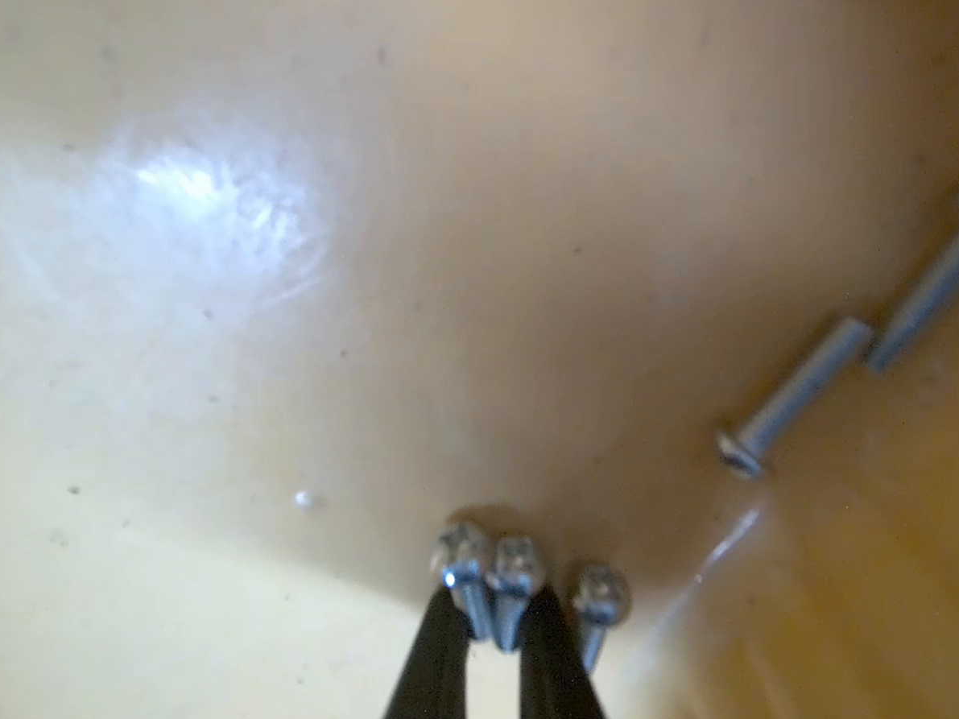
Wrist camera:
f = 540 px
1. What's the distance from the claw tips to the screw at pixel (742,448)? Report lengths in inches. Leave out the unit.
2
